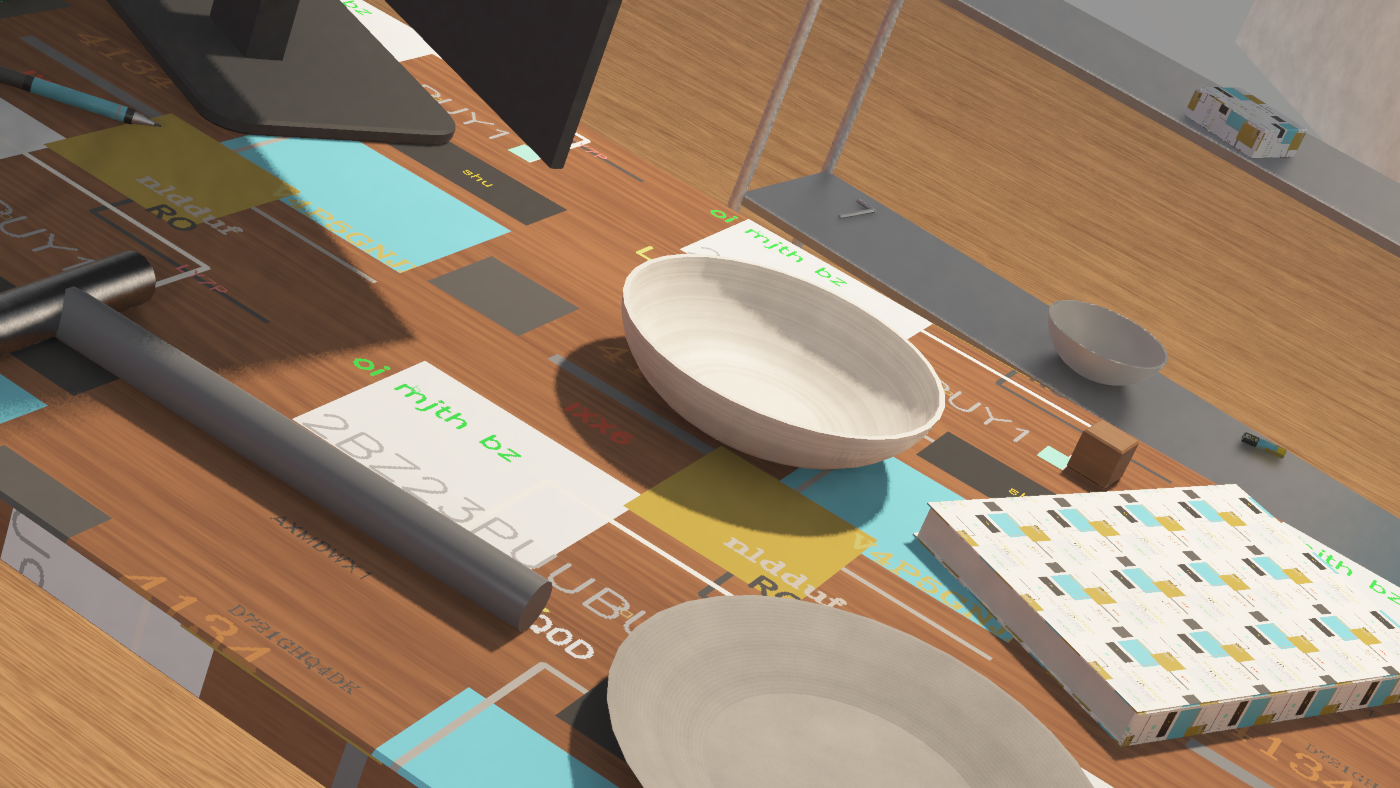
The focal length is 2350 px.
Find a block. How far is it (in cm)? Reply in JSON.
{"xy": [1102, 454], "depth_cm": 132.1}
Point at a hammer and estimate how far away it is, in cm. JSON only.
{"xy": [259, 429], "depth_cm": 103.1}
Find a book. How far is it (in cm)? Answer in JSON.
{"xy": [1170, 607], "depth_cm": 118.6}
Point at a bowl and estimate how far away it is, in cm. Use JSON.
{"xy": [777, 362], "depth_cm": 130.1}
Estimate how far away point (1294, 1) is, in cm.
590.6
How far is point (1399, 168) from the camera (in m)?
5.29
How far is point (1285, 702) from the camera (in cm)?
115.8
